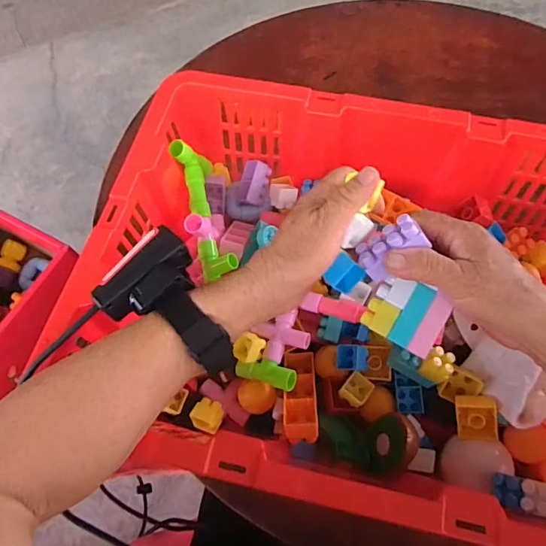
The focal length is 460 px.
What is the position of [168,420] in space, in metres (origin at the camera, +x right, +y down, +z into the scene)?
(-0.100, 0.140, 0.434)

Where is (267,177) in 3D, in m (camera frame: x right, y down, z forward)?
(-0.006, -0.105, 0.507)

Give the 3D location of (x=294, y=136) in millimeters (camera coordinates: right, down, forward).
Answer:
(22, -143, 479)

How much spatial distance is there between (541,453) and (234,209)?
37.5 cm

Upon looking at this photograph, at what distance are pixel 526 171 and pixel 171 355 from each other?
14.96 inches

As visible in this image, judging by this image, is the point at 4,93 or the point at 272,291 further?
the point at 4,93

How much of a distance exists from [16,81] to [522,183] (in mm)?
1444

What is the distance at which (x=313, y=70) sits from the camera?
2.228 feet

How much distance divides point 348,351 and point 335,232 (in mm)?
167

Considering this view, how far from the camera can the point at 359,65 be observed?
677 mm

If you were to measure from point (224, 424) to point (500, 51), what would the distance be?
26.01 inches

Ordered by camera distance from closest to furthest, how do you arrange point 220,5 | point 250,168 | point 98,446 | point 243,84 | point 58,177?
point 98,446
point 243,84
point 250,168
point 58,177
point 220,5

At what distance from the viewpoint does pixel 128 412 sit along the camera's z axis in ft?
0.886

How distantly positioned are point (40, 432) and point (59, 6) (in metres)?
1.684

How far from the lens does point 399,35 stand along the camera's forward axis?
0.708 meters

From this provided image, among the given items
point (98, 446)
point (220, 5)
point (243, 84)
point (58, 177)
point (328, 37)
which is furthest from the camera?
point (220, 5)

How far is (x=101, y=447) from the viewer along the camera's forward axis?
0.857ft

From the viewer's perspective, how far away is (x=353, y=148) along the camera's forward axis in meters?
0.464

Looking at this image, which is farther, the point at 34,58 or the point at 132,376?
the point at 34,58

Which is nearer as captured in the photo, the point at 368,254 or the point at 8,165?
the point at 368,254

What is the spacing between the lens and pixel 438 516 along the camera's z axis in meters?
0.285

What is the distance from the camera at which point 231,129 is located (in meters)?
0.489

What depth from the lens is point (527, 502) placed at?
336 mm
